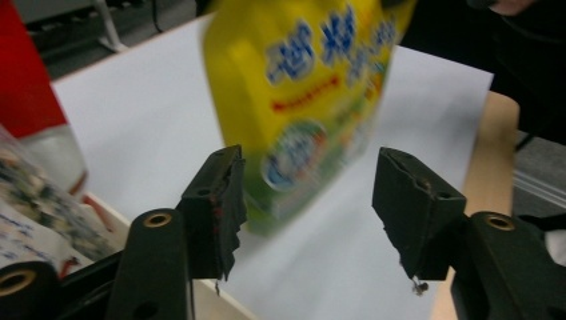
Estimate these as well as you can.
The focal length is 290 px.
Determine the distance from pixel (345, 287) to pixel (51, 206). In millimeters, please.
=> My estimate is 198 millimeters.
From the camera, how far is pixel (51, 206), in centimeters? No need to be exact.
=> The depth is 14 centimeters.
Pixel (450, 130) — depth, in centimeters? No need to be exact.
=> That's 36 centimeters.
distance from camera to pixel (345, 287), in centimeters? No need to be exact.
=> About 22 centimeters from the camera.
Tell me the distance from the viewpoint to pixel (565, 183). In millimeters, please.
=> 1129 millimeters.
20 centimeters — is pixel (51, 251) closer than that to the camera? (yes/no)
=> yes
